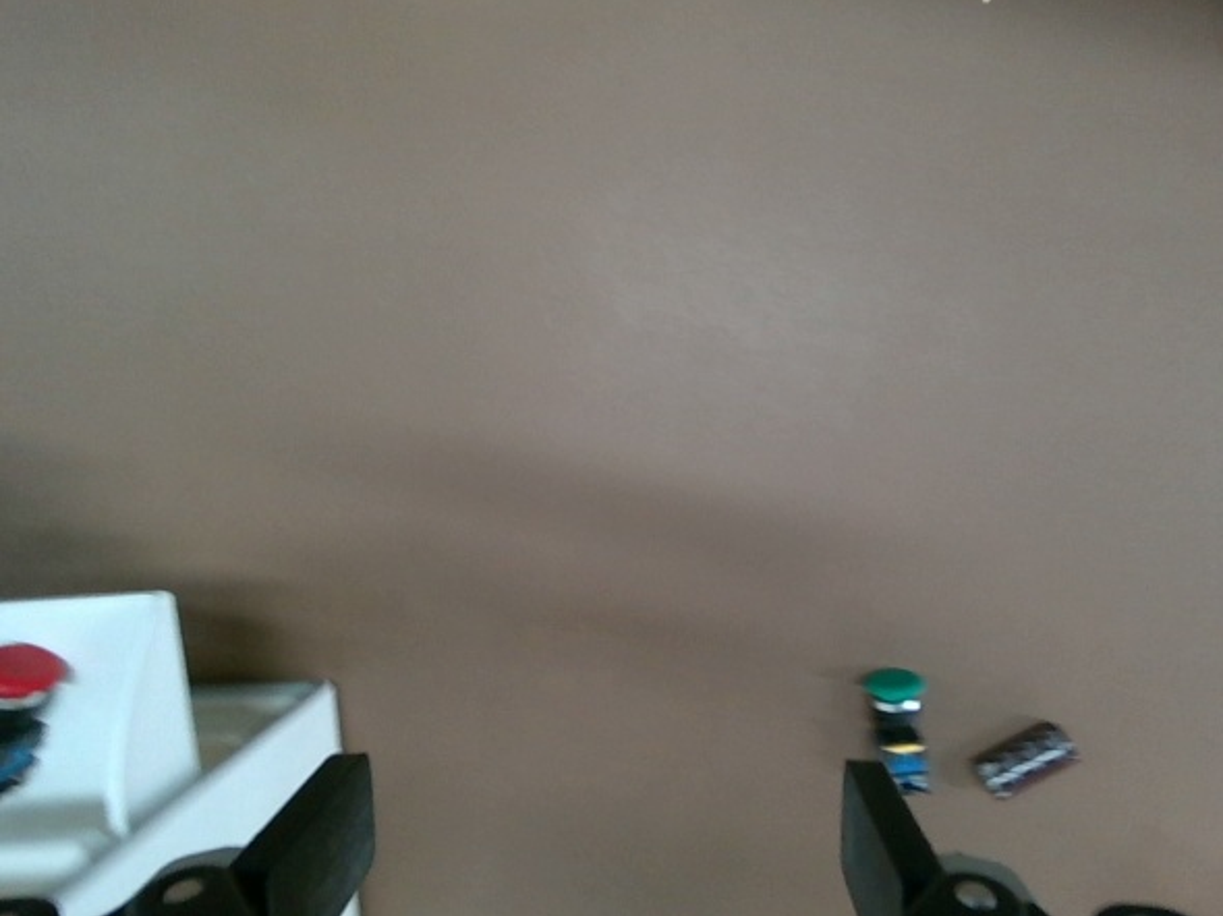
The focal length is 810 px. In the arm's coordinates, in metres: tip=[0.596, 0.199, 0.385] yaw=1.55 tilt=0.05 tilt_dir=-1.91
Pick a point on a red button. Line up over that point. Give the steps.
Red button: pixel (30, 670)
Where the gripper would land: (676, 518)
Error right in the picture ≈ -0.341 m
Error up in the picture ≈ -0.060 m
Picture right, in the arm's axes = (cos(yaw), sin(yaw)) = (cos(1.55), sin(1.55)) = (0.021, 1.000)
Picture up, in the arm's axes = (-sin(yaw), cos(yaw)) = (-1.000, 0.021)
Move = error right × picture right + error up × picture up = -0.341 × (0.021, 1.000) + (-0.060) × (-1.000, 0.021) = (0.053, -0.342) m
New position = tip + move = (0.596, 0.199) + (0.053, -0.342) = (0.649, -0.143) m
Length of the move = √(0.053² + (-0.342)²) = 0.346 m
Already lined up (within 0.02 m)? 0.346 ≥ 0.02, so no
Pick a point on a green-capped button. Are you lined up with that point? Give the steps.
Green-capped button: pixel (892, 682)
Where the gripper would land: (676, 518)
Error right in the picture ≈ 0.145 m
Error up in the picture ≈ -0.110 m
Picture right, in the arm's axes = (cos(yaw), sin(yaw)) = (cos(1.55), sin(1.55)) = (0.021, 1.000)
Picture up, in the arm's axes = (-sin(yaw), cos(yaw)) = (-1.000, 0.021)
Move = error right × picture right + error up × picture up = 0.145 × (0.021, 1.000) + (-0.110) × (-1.000, 0.021) = (0.113, 0.143) m
New position = tip + move = (0.596, 0.199) + (0.113, 0.143) = (0.709, 0.342) m
Length of the move = √(0.113² + 0.143²) = 0.182 m
Lined up (within 0.02 m)? 0.182 ≥ 0.02, so no
